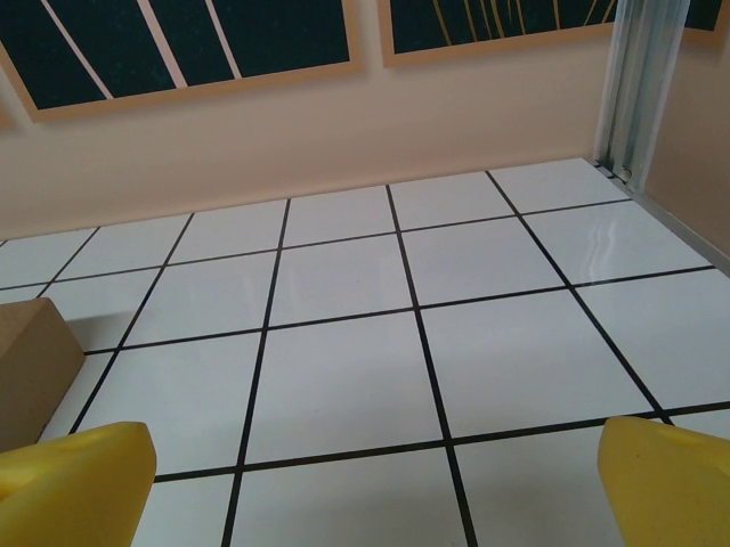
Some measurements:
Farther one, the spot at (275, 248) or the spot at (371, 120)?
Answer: The spot at (371, 120), by depth.
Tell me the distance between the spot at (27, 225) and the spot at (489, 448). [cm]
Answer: Close to 53.2 cm.
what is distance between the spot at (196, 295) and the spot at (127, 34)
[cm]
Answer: They're about 25.8 cm apart.
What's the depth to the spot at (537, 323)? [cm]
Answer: The camera is 26.6 cm from the spot at (537, 323).
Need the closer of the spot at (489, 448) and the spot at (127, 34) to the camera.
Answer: The spot at (489, 448), I think.
